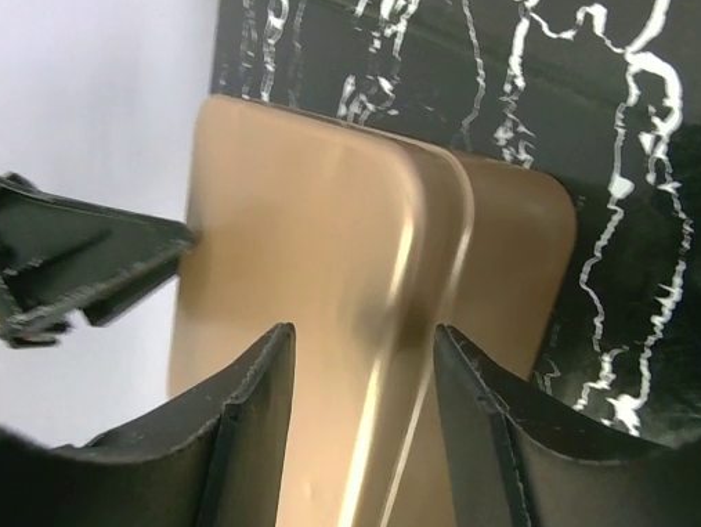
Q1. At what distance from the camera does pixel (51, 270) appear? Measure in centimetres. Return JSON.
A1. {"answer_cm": 24.8}

